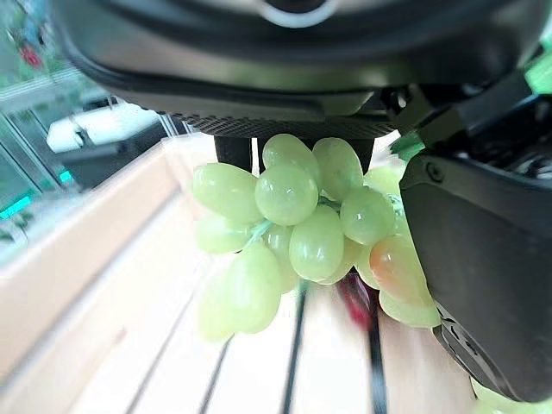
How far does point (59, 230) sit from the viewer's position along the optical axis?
0.265m

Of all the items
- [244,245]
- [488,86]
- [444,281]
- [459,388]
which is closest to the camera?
[488,86]

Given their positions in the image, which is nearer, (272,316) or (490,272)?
(490,272)

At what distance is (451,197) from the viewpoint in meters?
0.061

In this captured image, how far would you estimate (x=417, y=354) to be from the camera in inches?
7.72

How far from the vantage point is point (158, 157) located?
1.276 ft

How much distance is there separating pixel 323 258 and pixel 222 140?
6.4cm

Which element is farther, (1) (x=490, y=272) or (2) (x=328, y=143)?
(2) (x=328, y=143)

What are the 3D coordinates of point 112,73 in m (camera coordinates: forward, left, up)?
(0.054, 0.036, 0.029)

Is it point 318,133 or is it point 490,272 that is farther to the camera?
point 318,133

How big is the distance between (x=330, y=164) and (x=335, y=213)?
0.76 inches

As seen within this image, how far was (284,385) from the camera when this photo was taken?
0.669 feet

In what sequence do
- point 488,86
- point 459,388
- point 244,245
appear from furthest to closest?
point 459,388, point 244,245, point 488,86

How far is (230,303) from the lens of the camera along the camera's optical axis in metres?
0.094

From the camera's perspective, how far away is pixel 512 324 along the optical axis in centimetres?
6.2

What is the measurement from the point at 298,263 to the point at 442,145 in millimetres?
58

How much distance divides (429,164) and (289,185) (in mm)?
41

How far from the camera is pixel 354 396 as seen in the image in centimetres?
18.6

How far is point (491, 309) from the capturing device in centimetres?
6.6

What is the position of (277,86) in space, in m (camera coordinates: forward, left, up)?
(0.055, 0.002, 0.027)

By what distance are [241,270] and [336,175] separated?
51mm

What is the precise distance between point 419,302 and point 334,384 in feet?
0.462

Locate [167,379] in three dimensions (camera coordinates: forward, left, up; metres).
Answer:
(0.230, 0.105, -0.144)
